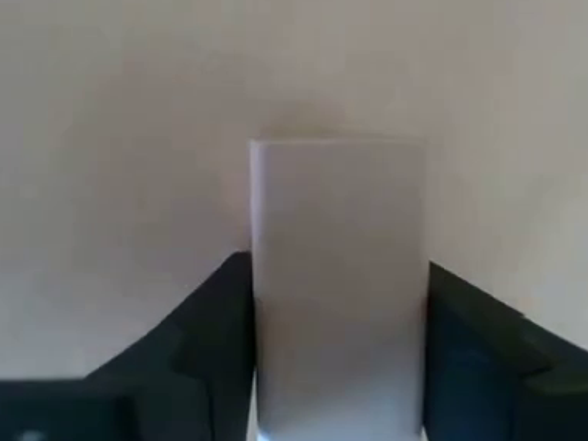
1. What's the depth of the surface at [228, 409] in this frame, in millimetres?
75 mm
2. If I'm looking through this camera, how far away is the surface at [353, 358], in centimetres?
8.7 cm
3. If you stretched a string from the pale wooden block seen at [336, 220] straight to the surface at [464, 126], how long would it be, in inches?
2.2 in
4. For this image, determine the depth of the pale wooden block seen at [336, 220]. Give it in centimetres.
8.3 cm
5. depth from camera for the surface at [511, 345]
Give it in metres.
0.070 m
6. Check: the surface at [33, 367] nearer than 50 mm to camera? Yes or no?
No
